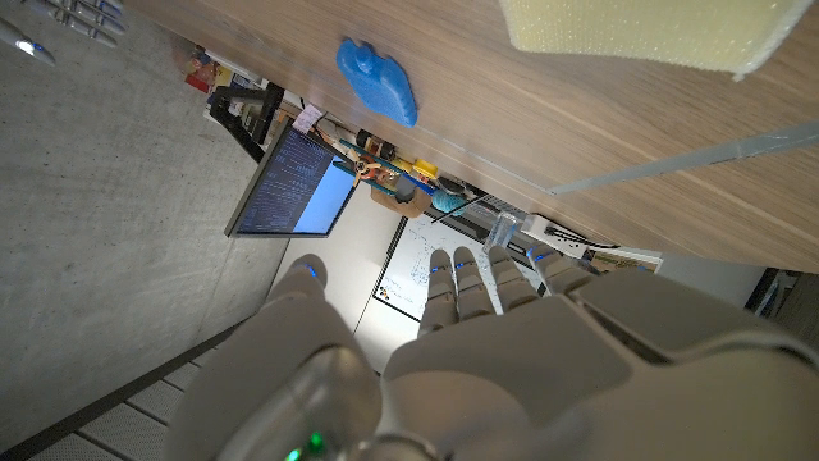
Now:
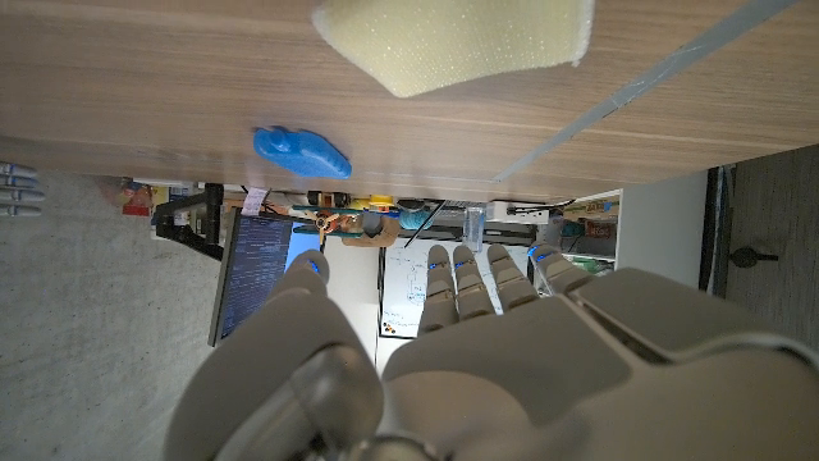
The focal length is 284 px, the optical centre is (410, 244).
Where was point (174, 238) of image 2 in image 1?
[224, 124]
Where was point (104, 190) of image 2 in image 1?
[175, 52]
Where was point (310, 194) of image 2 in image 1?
[360, 134]
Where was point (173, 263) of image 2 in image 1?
[214, 147]
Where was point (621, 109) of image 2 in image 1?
[736, 162]
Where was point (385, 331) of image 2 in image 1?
[380, 294]
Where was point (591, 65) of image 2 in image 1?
[739, 94]
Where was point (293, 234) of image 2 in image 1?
[331, 167]
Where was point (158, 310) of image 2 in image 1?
[187, 184]
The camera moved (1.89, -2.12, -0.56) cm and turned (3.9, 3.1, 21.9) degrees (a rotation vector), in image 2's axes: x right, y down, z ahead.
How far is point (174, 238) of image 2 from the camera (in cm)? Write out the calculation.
In image 1: (224, 124)
Lens distortion: small, but non-square pixels can throw off triangulation
Estimated depth ≈ 92.3 cm
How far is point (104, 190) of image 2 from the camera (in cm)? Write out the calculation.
In image 1: (175, 52)
Lens distortion: small, but non-square pixels can throw off triangulation
Estimated depth ≈ 102.2 cm
